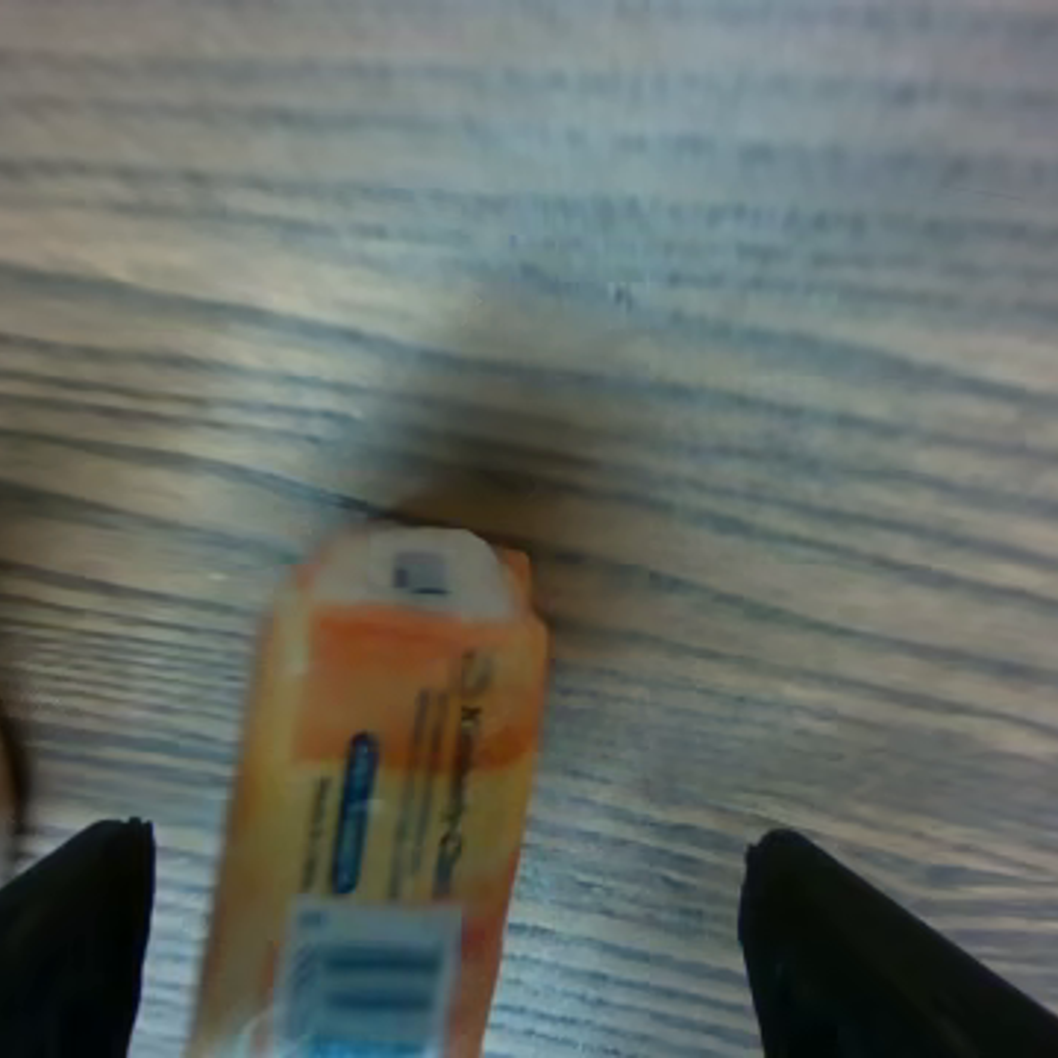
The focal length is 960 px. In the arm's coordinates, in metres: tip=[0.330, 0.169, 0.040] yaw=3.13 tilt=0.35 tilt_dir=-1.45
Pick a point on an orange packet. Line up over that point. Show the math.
Orange packet: at (398, 689)
Spot straight below the gripper: (451, 874)
Error right in the image ≈ -0.003 m
Error up in the image ≈ 0.022 m
Image right, in the arm's axes = (cos(yaw), sin(yaw)) = (cos(3.13), sin(3.13)) = (-1.000, 0.012)
Image up, in the arm's axes = (-sin(yaw), cos(yaw)) = (-0.012, -1.000)
Move = error right * image right + error up * image up = -0.003 * (-1.000, 0.012) + 0.022 * (-0.012, -1.000) = (0.003, -0.022) m
New position = tip + move = (0.330, 0.169) + (0.003, -0.022) = (0.333, 0.147) m
Distance to move = sqrt(0.003^2 + (-0.022)^2) = 0.022 m
Already lined up (within 0.02 m)? 0.022 >= 0.02, so no
